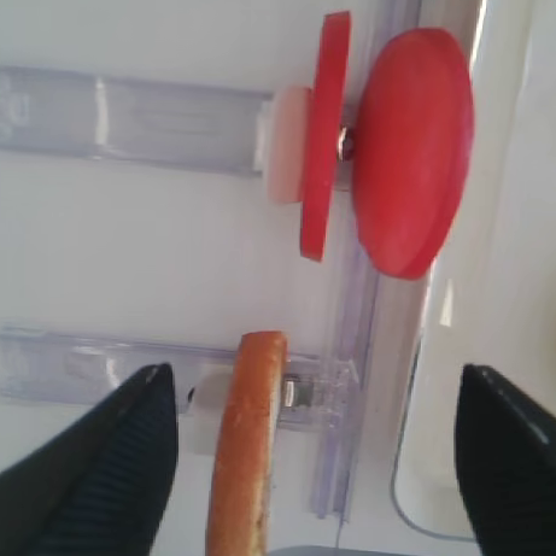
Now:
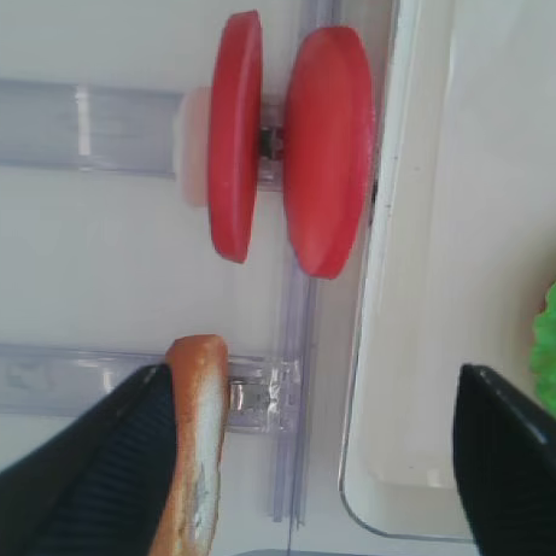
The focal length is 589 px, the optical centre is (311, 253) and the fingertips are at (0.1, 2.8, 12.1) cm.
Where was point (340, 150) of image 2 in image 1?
[439, 151]
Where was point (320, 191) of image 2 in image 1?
[410, 191]
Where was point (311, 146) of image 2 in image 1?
[400, 146]
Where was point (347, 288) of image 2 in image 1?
[406, 291]
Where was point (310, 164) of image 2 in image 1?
[398, 164]
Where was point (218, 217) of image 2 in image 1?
[312, 215]
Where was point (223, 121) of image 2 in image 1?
[330, 120]
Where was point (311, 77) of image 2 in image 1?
[399, 78]
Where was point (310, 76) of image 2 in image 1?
[398, 77]
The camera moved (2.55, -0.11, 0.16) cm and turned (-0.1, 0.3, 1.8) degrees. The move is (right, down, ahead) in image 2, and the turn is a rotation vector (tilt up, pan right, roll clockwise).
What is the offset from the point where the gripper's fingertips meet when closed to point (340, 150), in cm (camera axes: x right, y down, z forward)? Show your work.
Same point in image 1: (439, 151)
Lens distortion: small
Without the rotation = (439, 151) rotated by (0.1, -0.3, -1.8) degrees = (433, 146)
Disparity in x = 433 - 340 = 93 px
Pixels from centre = 433 - 311 = 122 px
Depth = (focal length × move right - pixels from centre × move ahead) / disparity = (589 × 2.55 - 122 × 0.16) / 93 = (1501.95 - 19.52) / 93 = 1482.43 / 93 = 15.9 cm
Right of the camera = (x - centre x) × depth / focal length = (340 - 311) × 15.9 / 589 = 0.8 cm
Down from the camera = (y - centre y) × depth / focal length = (150 - 253) × 15.9 / 589 = -2.8 cm
Offset = (right, down, depth) - fingertips = (0.8, -2.8, 15.9) - (0.1, 2.8, 12.1) = (0.7, -5.6, 3.8) cm
Is that point where the fingertips would close? no
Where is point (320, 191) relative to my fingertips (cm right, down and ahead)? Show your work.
Same point in image 1: (410, 191)
Lens distortion: small
Without the rotation = (410, 191) rotated by (0.1, -0.3, -1.8) degrees = (405, 187)
Disparity in x = 405 - 320 = 85 px
Pixels from centre = 405 - 311 = 94 px
Depth = (focal length × move right - pixels from centre × move ahead) / disparity = (589 × 2.55 - 94 × 0.16) / 85 = (1501.95 - 15.04) / 85 = 1486.91 / 85 = 17.5 cm
Right of the camera = (x - centre x) × depth / focal length = (320 - 311) × 17.5 / 589 = 0.3 cm
Down from the camera = (y - centre y) × depth / focal length = (191 - 253) × 17.5 / 589 = -1.8 cm
Offset = (right, down, depth) - fingertips = (0.3, -1.8, 17.5) - (0.1, 2.8, 12.1) = (0.2, -4.6, 5.4) cm
Is that point where the fingertips would close? no
